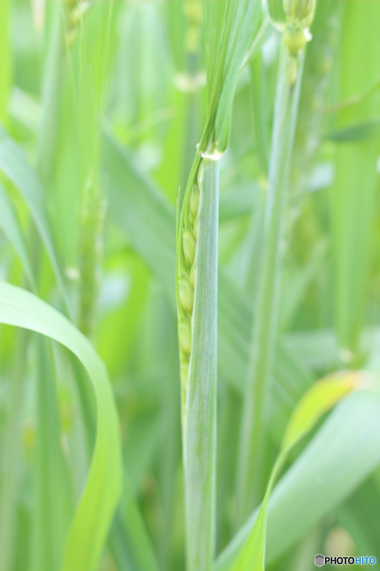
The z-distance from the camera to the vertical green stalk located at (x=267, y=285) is 21.4 centimetres.
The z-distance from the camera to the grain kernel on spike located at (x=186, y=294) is 16.6 centimetres.
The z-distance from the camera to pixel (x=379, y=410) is 23.6 centimetres.
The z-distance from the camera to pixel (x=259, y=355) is 22.3 centimetres.
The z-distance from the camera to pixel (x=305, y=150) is 23.5 centimetres.
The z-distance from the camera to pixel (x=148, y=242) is 25.0 centimetres.
